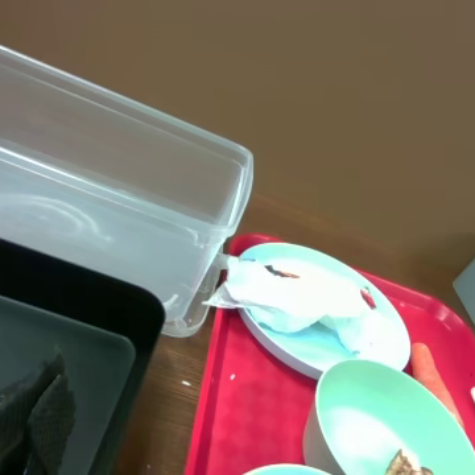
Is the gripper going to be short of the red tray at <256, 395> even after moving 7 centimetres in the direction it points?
Yes
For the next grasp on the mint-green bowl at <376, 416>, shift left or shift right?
Right
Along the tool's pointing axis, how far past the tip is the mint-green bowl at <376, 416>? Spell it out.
Sixteen centimetres
